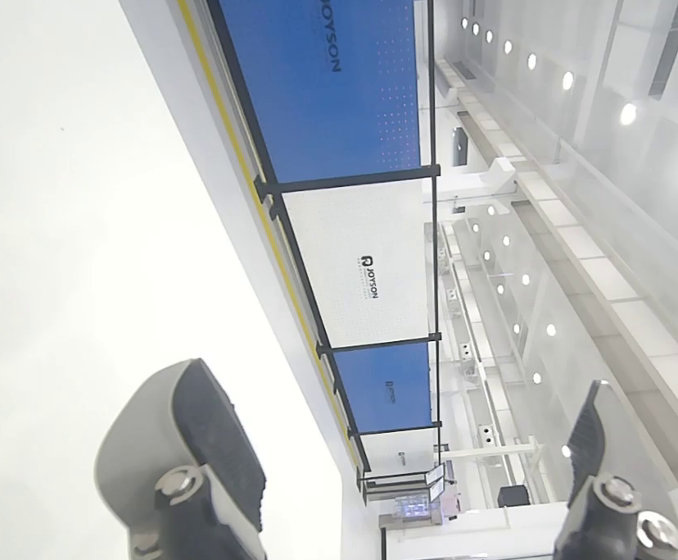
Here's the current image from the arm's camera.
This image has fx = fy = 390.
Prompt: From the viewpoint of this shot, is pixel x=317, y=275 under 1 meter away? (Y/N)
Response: N

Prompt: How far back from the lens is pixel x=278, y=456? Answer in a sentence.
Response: Pixel x=278, y=456 lies at roughly 0.56 meters from the camera.

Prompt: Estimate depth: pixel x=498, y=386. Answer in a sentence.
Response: Along the camera's viewing axis, pixel x=498, y=386 is 5.44 meters out.

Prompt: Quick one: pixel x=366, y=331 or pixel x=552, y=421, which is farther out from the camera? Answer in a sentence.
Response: Comparing how far pixel x=552, y=421 and pixel x=366, y=331 are from the camera, the farther is pixel x=552, y=421.

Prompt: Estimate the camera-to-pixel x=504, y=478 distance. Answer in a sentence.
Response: In camera coordinates, pixel x=504, y=478 has a depth of 4.48 meters.

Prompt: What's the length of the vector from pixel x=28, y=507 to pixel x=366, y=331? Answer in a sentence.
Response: A straight line from pixel x=28, y=507 to pixel x=366, y=331 would be 2.42 meters long.

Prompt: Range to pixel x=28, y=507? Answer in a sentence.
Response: The distance between the lens and pixel x=28, y=507 is 0.20 meters.

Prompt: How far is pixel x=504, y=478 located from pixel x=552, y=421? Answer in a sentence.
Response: The Euclidean distance from pixel x=504, y=478 to pixel x=552, y=421 measures 1.05 meters.

